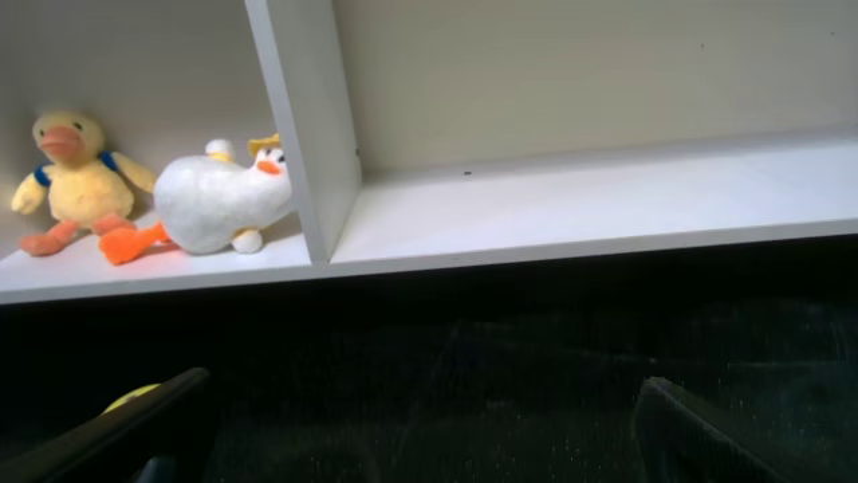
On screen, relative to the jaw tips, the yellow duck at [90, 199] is higher.
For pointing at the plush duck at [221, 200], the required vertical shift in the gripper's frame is down.
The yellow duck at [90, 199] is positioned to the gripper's left.
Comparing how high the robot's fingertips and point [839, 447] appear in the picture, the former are higher.
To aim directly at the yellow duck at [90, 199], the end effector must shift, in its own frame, down.
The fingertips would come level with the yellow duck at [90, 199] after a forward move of 11.5 inches.
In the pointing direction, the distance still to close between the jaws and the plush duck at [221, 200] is 8.7 inches.
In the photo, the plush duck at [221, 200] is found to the left of the gripper.
